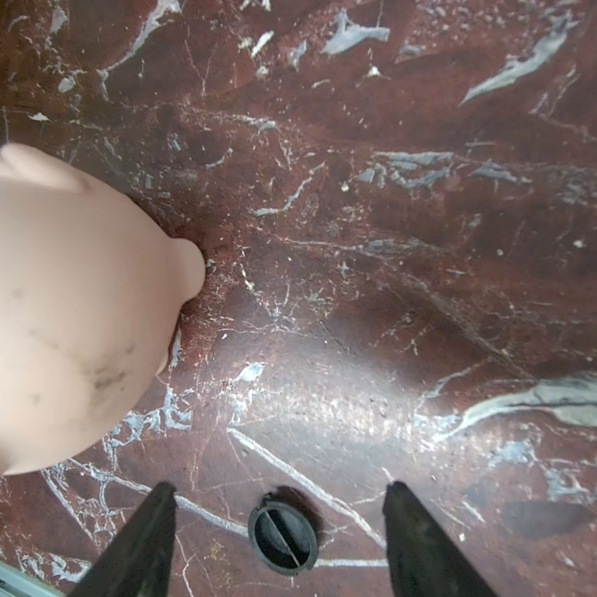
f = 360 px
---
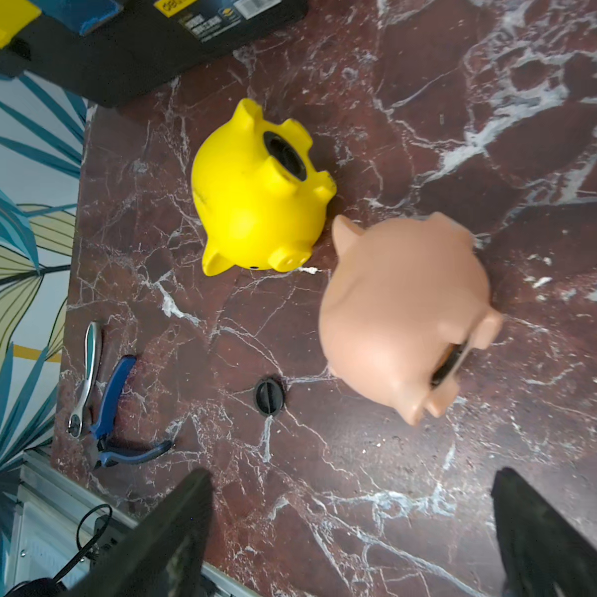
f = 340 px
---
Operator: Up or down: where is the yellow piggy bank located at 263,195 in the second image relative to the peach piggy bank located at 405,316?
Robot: Up
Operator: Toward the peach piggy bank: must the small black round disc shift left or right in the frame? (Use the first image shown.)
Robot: Left
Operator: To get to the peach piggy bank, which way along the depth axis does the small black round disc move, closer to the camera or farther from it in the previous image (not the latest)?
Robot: Closer
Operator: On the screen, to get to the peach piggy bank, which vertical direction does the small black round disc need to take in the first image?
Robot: Up
